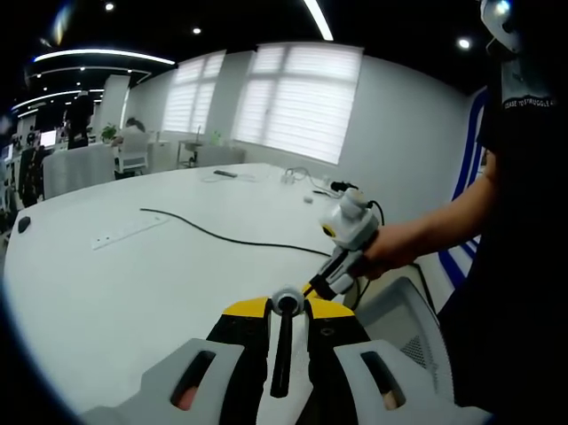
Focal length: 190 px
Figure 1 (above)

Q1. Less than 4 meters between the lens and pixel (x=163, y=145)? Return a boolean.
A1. True

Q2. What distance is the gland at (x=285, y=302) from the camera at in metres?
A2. The camera sees the gland at (x=285, y=302) at a depth of 0.11 meters.

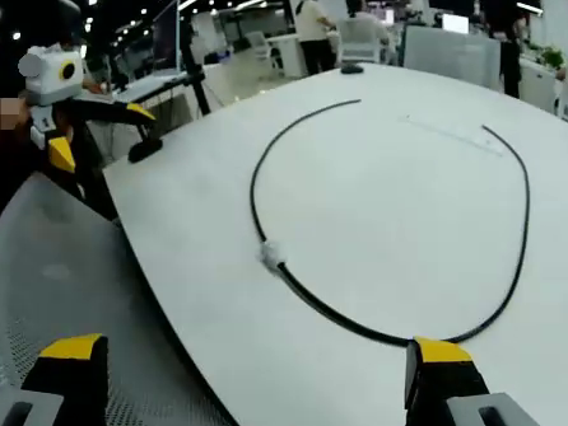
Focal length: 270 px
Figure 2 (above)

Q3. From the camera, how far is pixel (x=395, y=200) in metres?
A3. Along the camera's viewing axis, pixel (x=395, y=200) is 0.34 meters out.

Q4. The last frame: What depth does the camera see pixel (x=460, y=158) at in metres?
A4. Pixel (x=460, y=158) is at a depth of 0.40 meters.

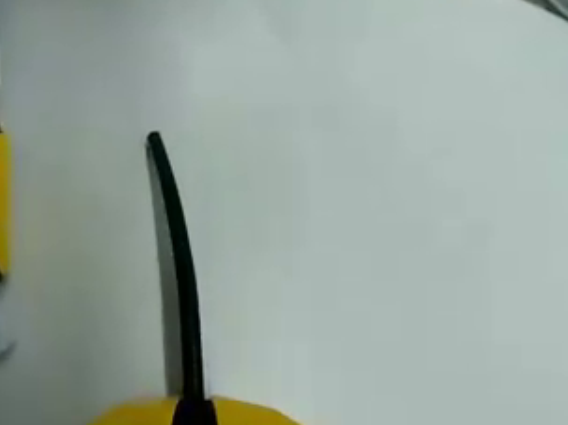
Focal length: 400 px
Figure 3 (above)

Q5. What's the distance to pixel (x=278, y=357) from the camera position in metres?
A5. The distance between the lens and pixel (x=278, y=357) is 0.14 meters.

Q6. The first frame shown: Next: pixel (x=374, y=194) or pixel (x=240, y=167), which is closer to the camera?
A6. Comparing how far pixel (x=374, y=194) and pixel (x=240, y=167) are from the camera, the nearer is pixel (x=240, y=167).

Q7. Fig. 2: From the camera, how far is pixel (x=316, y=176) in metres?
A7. In camera coordinates, pixel (x=316, y=176) has a depth of 0.41 meters.

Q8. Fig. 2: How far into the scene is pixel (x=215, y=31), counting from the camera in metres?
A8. The distance from the camera to pixel (x=215, y=31) comes out to 4.50 meters.

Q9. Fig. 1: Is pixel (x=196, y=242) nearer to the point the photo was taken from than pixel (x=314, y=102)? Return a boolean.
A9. True

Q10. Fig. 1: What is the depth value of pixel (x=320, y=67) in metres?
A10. The photo places pixel (x=320, y=67) at a depth of 2.02 meters.

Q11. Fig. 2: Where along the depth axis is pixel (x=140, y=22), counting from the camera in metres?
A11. The z-distance from the camera to pixel (x=140, y=22) is 3.92 meters.

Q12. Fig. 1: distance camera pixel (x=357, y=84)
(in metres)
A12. The photo places pixel (x=357, y=84) at a depth of 1.88 meters.

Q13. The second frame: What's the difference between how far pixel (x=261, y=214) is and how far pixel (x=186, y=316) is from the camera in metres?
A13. The depth gap between pixel (x=186, y=316) and the farther pixel (x=261, y=214) is 0.11 meters.

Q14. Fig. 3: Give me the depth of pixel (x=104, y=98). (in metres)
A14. Measured from the camera, pixel (x=104, y=98) is 0.18 meters away.

